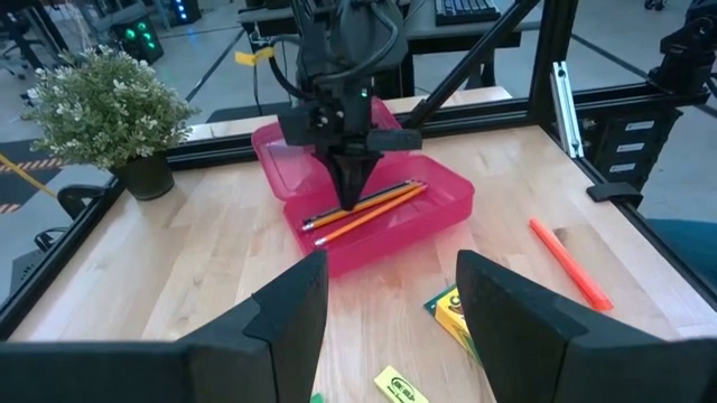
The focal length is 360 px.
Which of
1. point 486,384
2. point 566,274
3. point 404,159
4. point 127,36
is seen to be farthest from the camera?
point 127,36

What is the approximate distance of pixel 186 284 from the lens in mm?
430

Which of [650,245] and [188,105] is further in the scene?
[188,105]

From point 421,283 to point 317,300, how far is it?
1.036 ft

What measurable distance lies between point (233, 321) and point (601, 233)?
0.459m

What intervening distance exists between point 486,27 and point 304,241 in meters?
0.728

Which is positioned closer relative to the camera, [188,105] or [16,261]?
[188,105]

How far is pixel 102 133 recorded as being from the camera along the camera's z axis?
46.0 centimetres

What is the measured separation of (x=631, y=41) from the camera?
2.991 m

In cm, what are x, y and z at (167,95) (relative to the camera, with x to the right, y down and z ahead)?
(-27.4, -15.5, 50.9)

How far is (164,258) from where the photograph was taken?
469 mm

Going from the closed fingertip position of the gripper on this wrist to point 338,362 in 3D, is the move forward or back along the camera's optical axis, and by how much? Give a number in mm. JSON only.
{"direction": "forward", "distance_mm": 223}

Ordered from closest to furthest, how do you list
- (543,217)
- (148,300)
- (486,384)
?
(486,384) → (148,300) → (543,217)

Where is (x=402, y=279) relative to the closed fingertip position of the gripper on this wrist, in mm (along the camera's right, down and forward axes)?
(35, 62, 288)

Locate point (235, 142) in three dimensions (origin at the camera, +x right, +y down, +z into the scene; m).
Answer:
(-0.228, -0.113, 0.658)

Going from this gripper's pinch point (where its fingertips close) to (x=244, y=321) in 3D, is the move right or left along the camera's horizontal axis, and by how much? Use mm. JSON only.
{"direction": "left", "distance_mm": 31}

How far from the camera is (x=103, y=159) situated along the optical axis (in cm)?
47.0

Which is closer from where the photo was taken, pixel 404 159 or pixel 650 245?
pixel 650 245

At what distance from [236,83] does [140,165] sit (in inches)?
119.14

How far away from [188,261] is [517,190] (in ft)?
1.448

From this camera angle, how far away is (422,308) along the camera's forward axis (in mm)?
366

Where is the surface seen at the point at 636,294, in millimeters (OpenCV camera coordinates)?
(267, 87, 347)

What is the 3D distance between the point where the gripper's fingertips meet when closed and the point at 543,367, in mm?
51

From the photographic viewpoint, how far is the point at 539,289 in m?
0.078

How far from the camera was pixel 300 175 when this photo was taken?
19.84 inches

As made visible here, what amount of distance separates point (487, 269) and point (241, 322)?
59 millimetres

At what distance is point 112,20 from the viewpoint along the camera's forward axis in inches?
140.83
